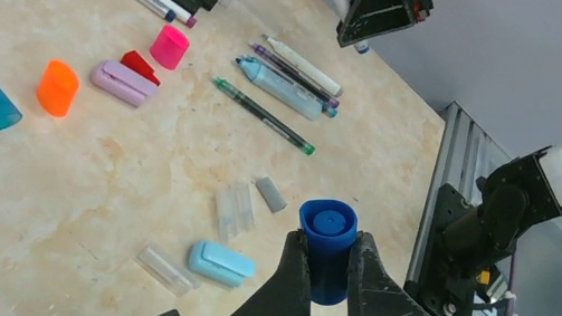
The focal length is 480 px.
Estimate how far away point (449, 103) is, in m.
0.789
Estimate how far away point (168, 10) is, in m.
0.450
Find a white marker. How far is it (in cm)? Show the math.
Position in the image: (279, 47)
Opposite edges: (262, 35), (341, 94)
Span in pixels = √((341 − 262)² + (94 − 35)²) = 99 px
Actual span ≈ 11.1 cm
Distance = focal length × actual span ÷ span in pixels = 480 × 11.1 ÷ 99 = 53.8 cm
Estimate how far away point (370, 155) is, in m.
0.558
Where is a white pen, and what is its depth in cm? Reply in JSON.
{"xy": [342, 5], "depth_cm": 49.1}
